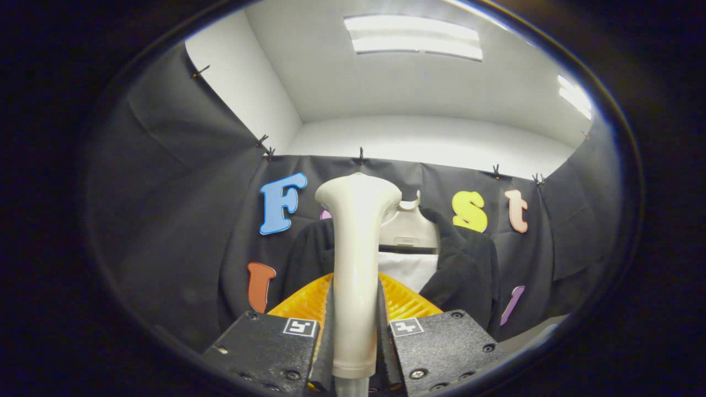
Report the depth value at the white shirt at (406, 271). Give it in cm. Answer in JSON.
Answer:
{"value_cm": 24}
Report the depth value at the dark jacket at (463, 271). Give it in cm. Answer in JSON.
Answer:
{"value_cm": 21}
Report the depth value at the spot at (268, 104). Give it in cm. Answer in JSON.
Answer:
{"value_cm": 122}
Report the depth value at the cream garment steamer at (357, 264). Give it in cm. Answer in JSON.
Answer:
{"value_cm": 12}
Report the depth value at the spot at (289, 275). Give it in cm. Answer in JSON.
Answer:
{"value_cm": 25}
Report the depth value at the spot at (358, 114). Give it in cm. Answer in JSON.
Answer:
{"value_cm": 180}
